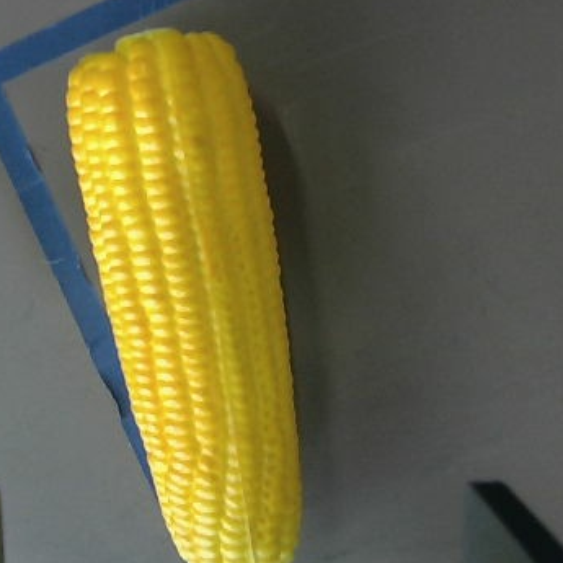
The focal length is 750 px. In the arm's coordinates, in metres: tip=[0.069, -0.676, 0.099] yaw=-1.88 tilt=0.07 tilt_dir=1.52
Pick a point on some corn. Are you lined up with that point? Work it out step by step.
Corn: pixel (160, 115)
Going straight down, the gripper lands at: (224, 426)
Error right in the picture: about -0.016 m
Error up in the picture: about 0.083 m
Picture right, in the arm's axes = (cos(yaw), sin(yaw)) = (cos(-1.88), sin(-1.88)) = (-0.304, -0.953)
Picture up, in the arm's axes = (-sin(yaw), cos(yaw)) = (0.953, -0.304)
Move = error right * picture right + error up * picture up = -0.016 * (-0.304, -0.953) + 0.083 * (0.953, -0.304) = (0.084, -0.010) m
New position = tip + move = (0.069, -0.676) + (0.084, -0.010) = (0.153, -0.686) m
Length of the move = sqrt(0.084^2 + (-0.010)^2) = 0.085 m
Lined up (within 0.02 m)? 0.085 >= 0.02, so no
